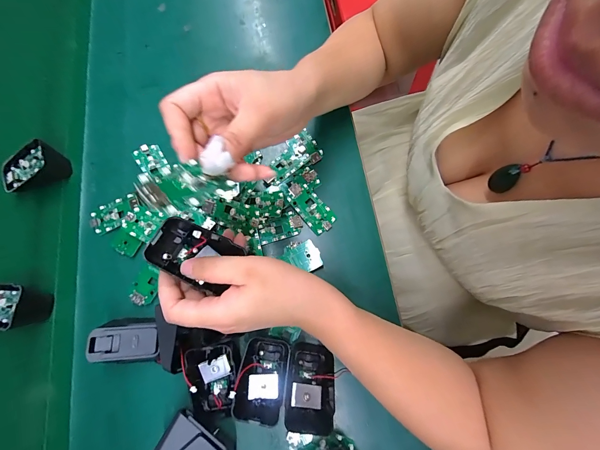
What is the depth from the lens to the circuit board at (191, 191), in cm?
18.1
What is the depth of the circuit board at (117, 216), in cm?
33.1
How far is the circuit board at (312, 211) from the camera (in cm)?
32.8
